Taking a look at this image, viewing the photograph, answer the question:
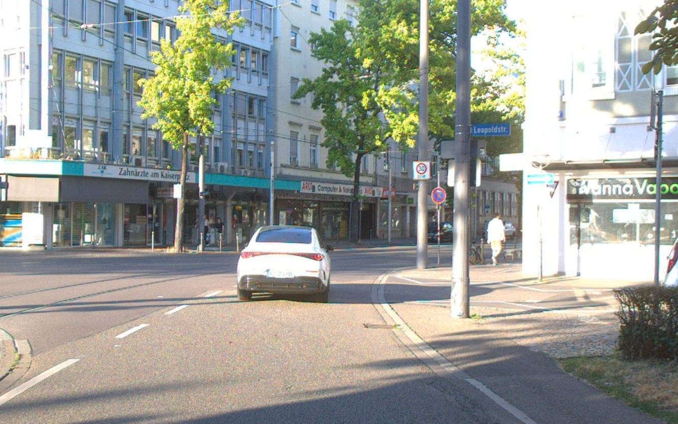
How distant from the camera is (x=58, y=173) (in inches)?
1431

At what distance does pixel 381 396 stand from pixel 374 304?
9.08m

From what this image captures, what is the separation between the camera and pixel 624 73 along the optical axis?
24971 millimetres

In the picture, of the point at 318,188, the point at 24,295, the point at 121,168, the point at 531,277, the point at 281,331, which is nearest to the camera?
the point at 281,331

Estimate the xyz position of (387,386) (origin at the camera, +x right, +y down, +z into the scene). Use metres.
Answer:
(0.47, 1.61, 7.94)

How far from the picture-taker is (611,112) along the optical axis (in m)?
25.2

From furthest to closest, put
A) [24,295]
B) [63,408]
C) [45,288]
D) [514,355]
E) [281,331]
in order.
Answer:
[45,288] > [24,295] > [281,331] > [514,355] > [63,408]

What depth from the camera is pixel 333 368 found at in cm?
892

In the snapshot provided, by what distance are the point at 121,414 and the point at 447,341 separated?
577 centimetres

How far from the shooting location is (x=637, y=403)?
23.9ft

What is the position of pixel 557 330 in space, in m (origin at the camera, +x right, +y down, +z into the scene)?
(3.29, 1.69, 12.50)

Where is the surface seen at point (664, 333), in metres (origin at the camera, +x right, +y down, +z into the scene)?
(3.42, 1.22, 8.79)

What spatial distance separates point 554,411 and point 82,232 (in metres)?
36.8

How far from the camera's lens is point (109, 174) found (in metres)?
38.8

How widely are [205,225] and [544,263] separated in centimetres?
2510

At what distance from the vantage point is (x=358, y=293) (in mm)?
18950

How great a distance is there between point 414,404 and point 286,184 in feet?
149

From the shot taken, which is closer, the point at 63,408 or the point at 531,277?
the point at 63,408

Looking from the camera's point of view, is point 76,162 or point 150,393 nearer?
point 150,393

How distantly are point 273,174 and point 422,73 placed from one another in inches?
839

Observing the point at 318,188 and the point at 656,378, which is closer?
the point at 656,378

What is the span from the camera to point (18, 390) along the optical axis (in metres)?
7.22

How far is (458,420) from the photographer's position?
6624mm
